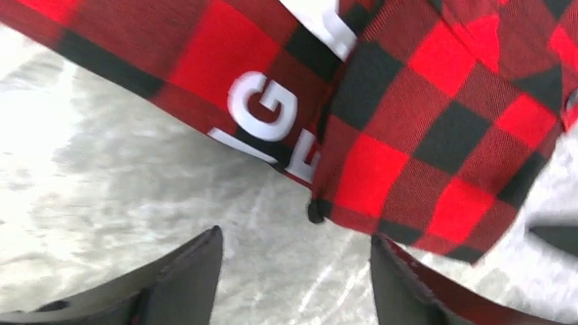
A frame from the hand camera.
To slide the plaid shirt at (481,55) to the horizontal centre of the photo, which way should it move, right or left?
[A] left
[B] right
[A]
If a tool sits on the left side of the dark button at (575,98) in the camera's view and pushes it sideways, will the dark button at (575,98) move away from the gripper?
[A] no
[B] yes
[B]
